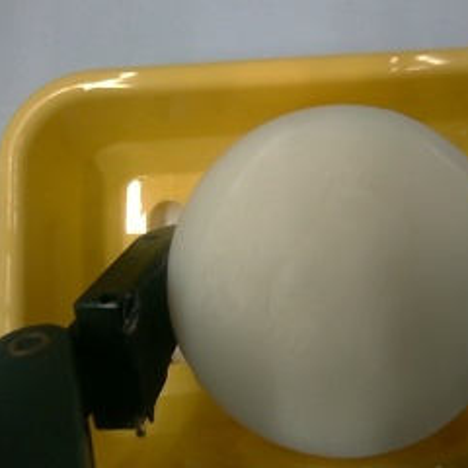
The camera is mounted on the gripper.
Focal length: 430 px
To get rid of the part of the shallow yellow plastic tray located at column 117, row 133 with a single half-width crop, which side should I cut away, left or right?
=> left
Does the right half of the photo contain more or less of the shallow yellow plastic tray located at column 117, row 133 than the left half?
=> less
